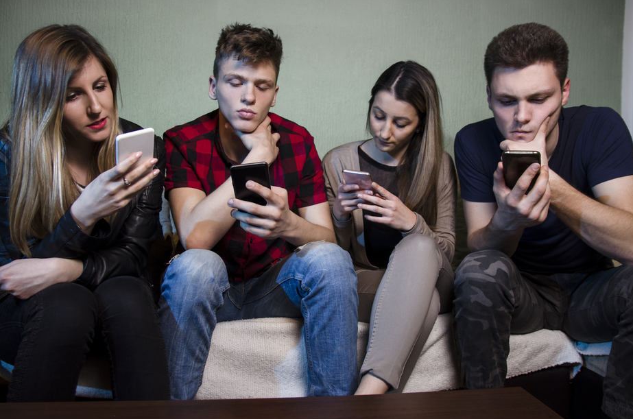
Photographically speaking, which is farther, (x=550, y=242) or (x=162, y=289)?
(x=550, y=242)

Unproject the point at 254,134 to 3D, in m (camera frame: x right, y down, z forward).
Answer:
(-0.17, -0.20, 1.23)

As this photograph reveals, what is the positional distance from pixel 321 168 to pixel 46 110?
0.71 metres

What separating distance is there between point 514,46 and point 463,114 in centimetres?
73

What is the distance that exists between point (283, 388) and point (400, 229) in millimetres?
507

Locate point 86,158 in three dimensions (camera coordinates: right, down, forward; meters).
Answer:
(-0.57, -0.13, 1.13)

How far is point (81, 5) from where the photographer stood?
1.65 m

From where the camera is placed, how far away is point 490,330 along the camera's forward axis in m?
1.03

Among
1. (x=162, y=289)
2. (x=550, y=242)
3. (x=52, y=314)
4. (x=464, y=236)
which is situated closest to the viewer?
(x=52, y=314)

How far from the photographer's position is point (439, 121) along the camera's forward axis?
1.40 meters

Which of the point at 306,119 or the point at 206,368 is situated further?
the point at 306,119

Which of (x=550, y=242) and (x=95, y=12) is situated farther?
(x=95, y=12)

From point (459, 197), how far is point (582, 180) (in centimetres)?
46

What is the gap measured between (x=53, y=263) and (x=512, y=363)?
1084mm

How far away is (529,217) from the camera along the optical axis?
106cm

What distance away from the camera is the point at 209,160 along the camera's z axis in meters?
1.26

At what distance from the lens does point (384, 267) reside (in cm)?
138

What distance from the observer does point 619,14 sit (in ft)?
6.19

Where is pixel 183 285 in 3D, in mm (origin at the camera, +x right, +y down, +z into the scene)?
(-290, 165, 1000)

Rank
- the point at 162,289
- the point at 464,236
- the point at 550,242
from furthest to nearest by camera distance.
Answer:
1. the point at 464,236
2. the point at 550,242
3. the point at 162,289

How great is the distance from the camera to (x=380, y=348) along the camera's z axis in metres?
1.00

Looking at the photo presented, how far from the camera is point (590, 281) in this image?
1.17m

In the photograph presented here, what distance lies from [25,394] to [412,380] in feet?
2.73
